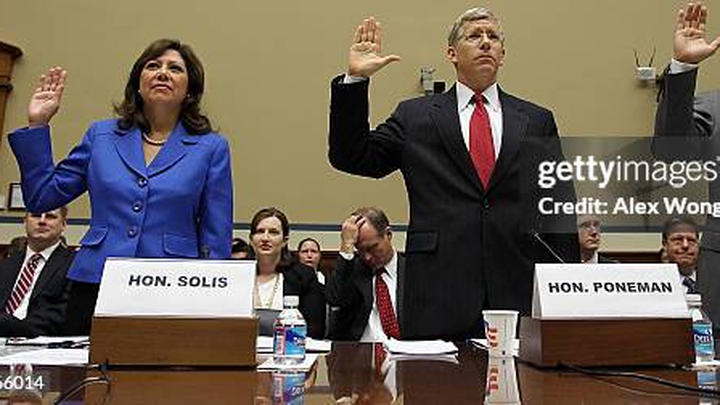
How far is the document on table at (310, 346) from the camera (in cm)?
179.3
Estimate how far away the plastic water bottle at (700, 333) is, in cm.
156.2
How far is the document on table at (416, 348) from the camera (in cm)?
169.7
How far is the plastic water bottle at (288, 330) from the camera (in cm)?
147.5
